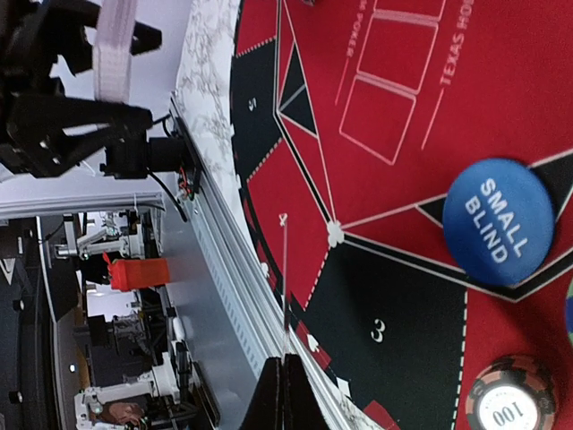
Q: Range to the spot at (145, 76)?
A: It's roughly 0.600m from the lens.
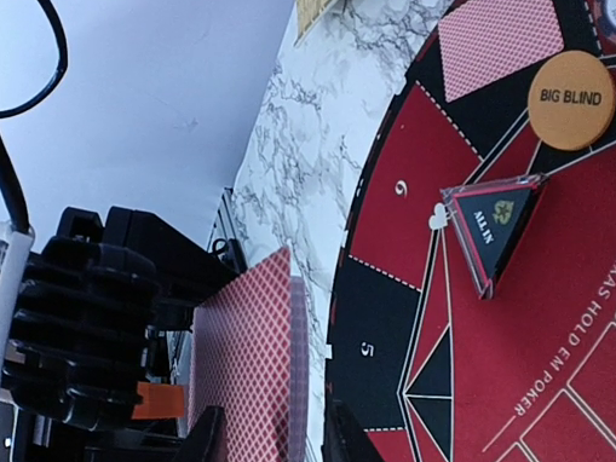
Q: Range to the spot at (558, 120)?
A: It's roughly 0.170m from the lens.
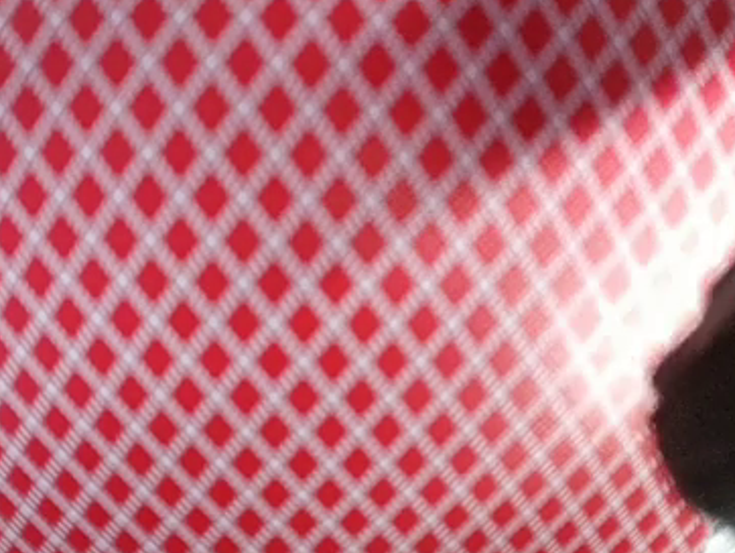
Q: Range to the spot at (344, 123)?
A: It's roughly 0.037m from the lens.
